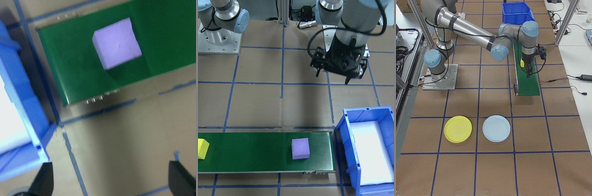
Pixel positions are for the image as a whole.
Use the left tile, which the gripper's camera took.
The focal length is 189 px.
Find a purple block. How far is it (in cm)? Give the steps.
Pixel: (117, 43)
Opposite edges: (96, 52), (134, 36)
Apparent span = sqrt((134 - 96)**2 + (52 - 36)**2) = 41 px
Physical span ~ 7.2 cm
Distance = focal length * physical span / apparent span = 189 * 7.2 / 41 = 33.2 cm
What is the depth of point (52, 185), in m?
0.138
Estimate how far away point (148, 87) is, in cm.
43.1
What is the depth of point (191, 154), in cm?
45.7
